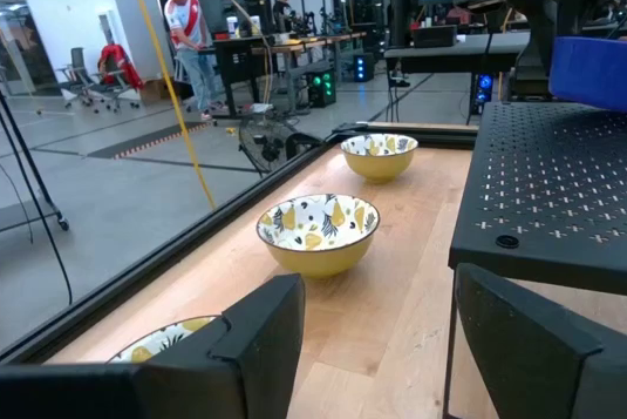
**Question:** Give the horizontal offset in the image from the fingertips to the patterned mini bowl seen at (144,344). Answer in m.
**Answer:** 0.144 m to the left, more or less.

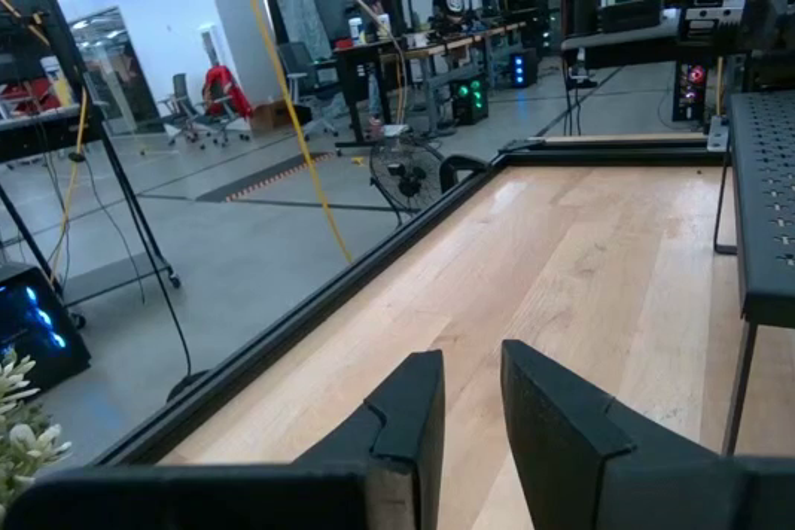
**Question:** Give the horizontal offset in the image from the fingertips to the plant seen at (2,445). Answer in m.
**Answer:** 0.139 m to the left, more or less.

